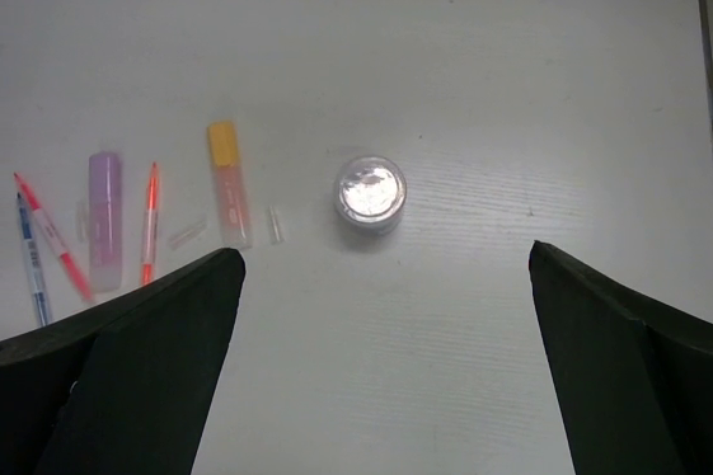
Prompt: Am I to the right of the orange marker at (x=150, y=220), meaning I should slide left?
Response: Yes

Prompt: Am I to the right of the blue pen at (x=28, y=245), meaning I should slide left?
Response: Yes

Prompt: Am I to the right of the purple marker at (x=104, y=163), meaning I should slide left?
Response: Yes

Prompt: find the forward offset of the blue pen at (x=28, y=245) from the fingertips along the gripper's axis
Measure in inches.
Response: Roughly 6.2 in

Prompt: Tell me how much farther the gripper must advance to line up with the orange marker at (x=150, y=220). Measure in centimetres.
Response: Roughly 18.0 cm

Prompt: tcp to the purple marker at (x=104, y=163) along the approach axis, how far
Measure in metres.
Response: Roughly 0.219 m

